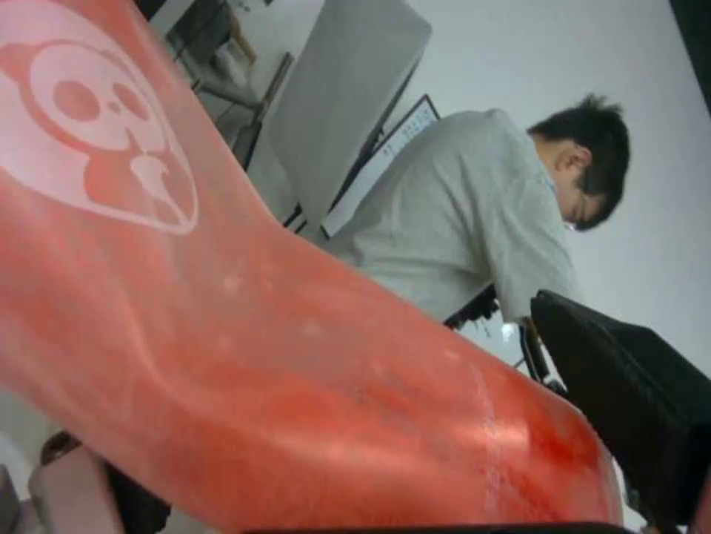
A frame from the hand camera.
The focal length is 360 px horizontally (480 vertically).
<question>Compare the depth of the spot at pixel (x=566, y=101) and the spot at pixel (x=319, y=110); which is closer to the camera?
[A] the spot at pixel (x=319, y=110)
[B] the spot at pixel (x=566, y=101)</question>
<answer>[A] the spot at pixel (x=319, y=110)</answer>
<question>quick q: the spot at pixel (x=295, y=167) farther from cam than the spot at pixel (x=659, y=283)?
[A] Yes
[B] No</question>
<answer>[B] No</answer>
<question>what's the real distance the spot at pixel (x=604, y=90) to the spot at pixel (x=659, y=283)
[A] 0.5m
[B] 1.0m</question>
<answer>[B] 1.0m</answer>
